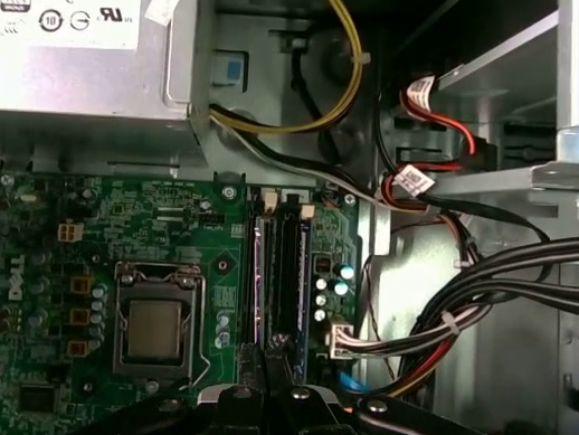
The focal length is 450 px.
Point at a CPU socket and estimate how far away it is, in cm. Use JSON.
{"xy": [159, 298], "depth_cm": 25.9}
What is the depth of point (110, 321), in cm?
26.1
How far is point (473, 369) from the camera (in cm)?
28.6
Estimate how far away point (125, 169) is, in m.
0.272
